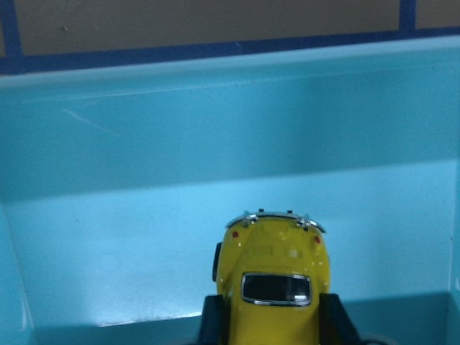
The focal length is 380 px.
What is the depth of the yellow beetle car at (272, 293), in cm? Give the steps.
True span ≈ 4.1 cm
Endpoints: (217, 293), (320, 293)
Span in the image = 320 - 217 = 103 px
Distance = focal length · true span / span in the image = 380 · 4.1 / 103 = 15.1 cm
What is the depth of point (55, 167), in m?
0.241
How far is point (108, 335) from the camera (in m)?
0.274
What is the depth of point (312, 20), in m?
0.232
